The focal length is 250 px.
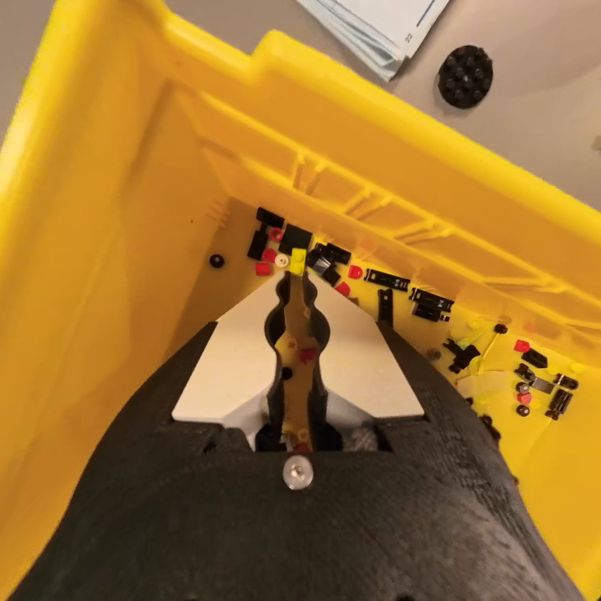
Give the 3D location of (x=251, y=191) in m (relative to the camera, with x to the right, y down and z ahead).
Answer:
(-0.024, -0.054, 0.126)

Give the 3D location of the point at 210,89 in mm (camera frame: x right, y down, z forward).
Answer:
(-24, -56, 67)

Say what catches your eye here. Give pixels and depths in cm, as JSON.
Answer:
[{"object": "small yellow plate", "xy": [298, 260], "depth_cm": 14.8}, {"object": "yellow bin", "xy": [97, 227], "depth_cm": 7.3}]

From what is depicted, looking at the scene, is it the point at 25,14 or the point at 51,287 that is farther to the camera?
the point at 25,14

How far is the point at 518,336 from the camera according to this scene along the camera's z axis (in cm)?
17.0

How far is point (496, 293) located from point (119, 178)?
0.152m

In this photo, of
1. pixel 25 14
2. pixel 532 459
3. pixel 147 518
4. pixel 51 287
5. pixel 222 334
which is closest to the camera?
pixel 147 518

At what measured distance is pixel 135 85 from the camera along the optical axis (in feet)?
0.203

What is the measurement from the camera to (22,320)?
0.063 meters

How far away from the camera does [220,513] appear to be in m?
0.045

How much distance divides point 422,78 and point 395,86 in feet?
0.056

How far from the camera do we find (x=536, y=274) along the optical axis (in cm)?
8.4

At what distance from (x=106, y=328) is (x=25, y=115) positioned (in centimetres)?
6.8

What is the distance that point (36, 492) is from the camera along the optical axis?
0.095m

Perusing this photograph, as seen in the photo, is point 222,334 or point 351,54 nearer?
point 222,334

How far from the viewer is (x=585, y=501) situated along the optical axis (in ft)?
0.499

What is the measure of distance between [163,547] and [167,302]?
109mm

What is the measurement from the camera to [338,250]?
153 mm
